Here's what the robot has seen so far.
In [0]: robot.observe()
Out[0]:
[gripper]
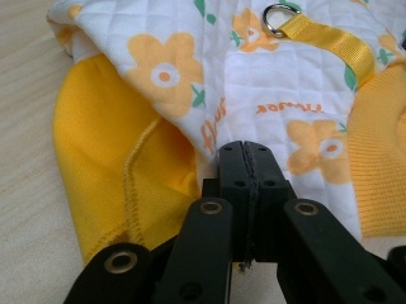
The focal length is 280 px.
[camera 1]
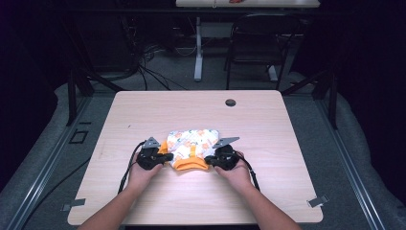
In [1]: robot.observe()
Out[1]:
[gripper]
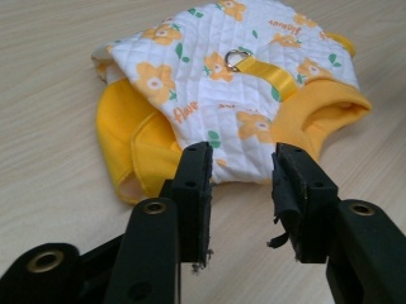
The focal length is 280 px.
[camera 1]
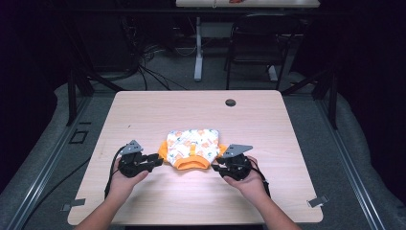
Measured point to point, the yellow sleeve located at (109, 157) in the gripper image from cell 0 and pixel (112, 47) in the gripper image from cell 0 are 3 cm apart.
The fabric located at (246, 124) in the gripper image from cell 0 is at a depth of 10 cm.
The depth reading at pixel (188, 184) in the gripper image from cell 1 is 8 cm.
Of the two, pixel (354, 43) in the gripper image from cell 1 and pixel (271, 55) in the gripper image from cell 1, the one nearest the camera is pixel (271, 55) in the gripper image from cell 1.
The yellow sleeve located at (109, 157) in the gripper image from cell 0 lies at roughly 9 cm from the camera.
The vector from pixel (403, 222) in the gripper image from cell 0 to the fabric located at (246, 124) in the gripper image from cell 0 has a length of 6 cm.
